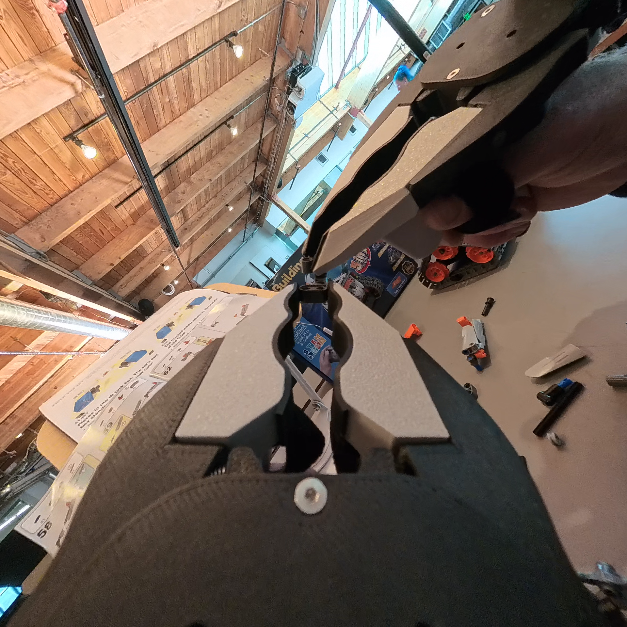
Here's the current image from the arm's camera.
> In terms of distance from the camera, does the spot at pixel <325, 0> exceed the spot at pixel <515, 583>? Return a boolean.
true
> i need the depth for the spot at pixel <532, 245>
Maybe 13.0 inches.
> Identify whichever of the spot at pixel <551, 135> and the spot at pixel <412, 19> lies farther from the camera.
Farther: the spot at pixel <412, 19>
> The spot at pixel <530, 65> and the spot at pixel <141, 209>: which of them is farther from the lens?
the spot at pixel <141, 209>
